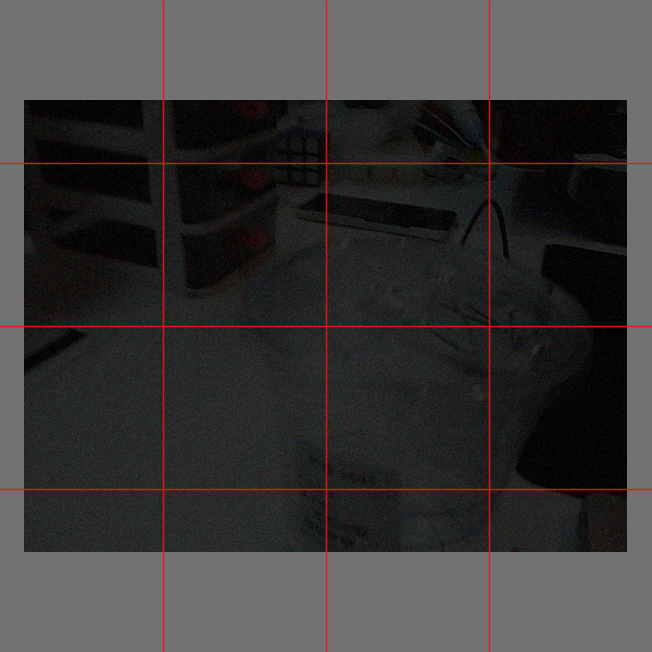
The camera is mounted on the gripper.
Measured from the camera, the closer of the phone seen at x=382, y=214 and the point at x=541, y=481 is the point at x=541, y=481.
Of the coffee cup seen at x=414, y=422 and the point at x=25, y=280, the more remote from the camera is the point at x=25, y=280.
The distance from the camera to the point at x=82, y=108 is 40 centimeters.
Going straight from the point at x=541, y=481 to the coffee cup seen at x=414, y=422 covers 17 centimeters.
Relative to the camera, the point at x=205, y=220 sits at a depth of 41 centimeters.
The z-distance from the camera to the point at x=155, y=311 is 40 centimeters.
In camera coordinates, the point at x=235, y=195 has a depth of 43 centimeters.
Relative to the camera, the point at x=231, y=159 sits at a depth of 42 centimeters.
